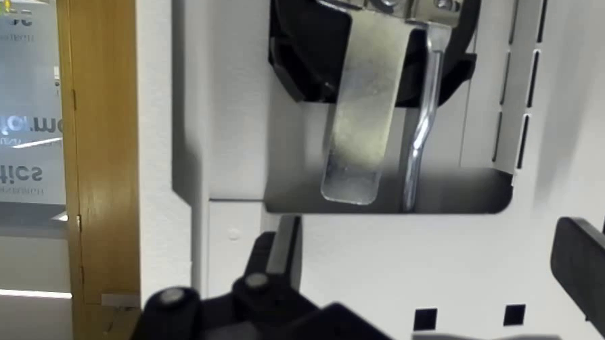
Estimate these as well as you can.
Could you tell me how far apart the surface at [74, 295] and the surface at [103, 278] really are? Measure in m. Roughly 0.20 meters
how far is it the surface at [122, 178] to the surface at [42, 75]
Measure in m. Roughly 0.70 meters
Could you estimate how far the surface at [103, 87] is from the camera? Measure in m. Roughly 2.44 meters
